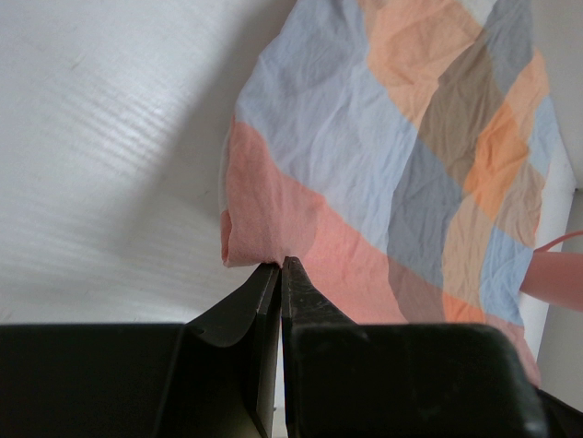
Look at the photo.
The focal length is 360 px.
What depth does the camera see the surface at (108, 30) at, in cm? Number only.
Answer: 14.9
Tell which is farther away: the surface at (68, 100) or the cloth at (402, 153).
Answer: cloth at (402, 153)
